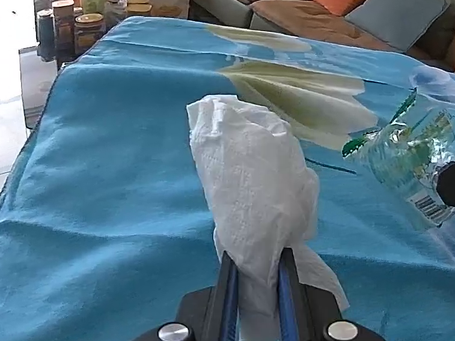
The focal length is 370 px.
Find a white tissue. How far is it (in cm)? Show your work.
Location: (258, 185)
Endpoints: (215, 227), (317, 202)
Size in the image = sqrt((317 - 215)^2 + (227 - 202)^2) = 105 px
Physical size ≈ 3.6 cm
Depth = focal length * physical size / size in the image = 370 * 3.6 / 105 = 12.7 cm
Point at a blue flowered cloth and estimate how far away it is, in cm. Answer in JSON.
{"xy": [88, 250], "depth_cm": 15.2}
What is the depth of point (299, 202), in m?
0.121
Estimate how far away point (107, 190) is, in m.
0.180
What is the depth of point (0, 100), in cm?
127.6
